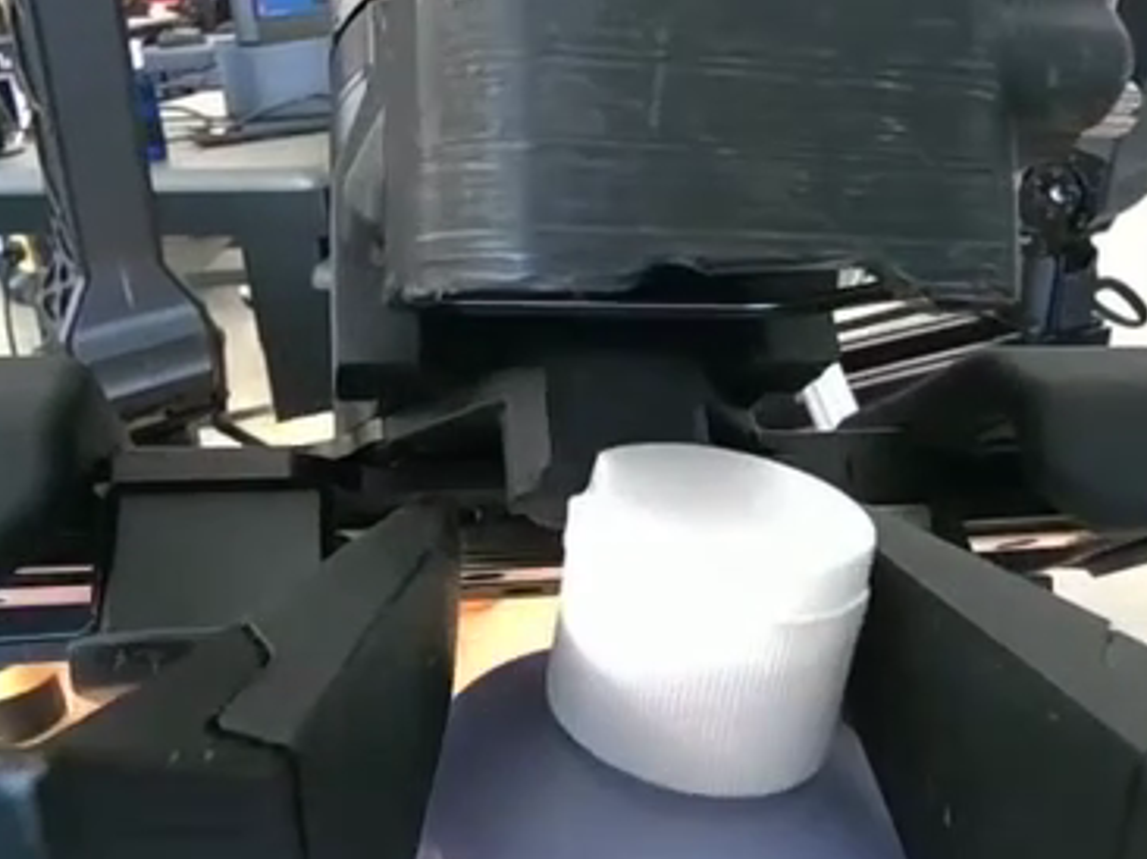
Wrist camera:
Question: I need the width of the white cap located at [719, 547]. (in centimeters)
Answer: ~2.4 centimeters

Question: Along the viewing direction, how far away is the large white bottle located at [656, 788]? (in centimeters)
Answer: ~8.5 centimeters

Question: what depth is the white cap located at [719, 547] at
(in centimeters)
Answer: ~8.1 centimeters

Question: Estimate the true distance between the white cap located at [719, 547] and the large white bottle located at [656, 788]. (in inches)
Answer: ~0.9 inches

